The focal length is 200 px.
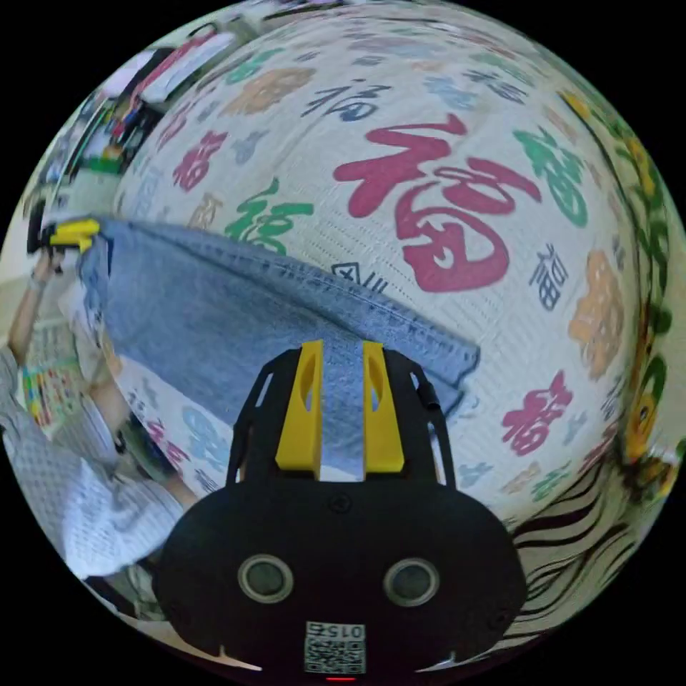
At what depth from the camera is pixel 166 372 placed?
0.273 m

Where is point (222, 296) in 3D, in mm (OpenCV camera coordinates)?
(-147, -63, 216)

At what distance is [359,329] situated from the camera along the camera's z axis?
0.194m

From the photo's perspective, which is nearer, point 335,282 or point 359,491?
point 359,491

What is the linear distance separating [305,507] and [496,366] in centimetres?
22.4

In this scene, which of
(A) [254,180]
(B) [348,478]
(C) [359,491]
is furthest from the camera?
(B) [348,478]

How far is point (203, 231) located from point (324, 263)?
189 millimetres

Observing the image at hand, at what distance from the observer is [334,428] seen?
22.4 centimetres

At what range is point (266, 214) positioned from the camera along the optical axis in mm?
186

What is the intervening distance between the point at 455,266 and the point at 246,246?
0.224 metres

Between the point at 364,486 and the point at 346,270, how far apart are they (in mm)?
177

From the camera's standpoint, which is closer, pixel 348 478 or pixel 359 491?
pixel 359 491

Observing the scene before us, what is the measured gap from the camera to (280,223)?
185mm

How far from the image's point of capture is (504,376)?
18.0cm

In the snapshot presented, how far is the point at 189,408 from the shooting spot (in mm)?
275

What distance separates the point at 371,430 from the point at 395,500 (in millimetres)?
28

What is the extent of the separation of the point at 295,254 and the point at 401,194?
12.3 centimetres

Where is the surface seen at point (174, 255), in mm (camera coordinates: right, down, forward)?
(-262, -143, 226)

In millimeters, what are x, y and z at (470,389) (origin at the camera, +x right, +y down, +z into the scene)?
(139, 45, 189)

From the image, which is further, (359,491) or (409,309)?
(409,309)

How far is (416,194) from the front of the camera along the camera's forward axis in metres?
0.156

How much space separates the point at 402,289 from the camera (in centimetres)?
17.9

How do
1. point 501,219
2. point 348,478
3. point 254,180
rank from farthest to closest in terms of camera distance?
point 348,478 > point 254,180 > point 501,219
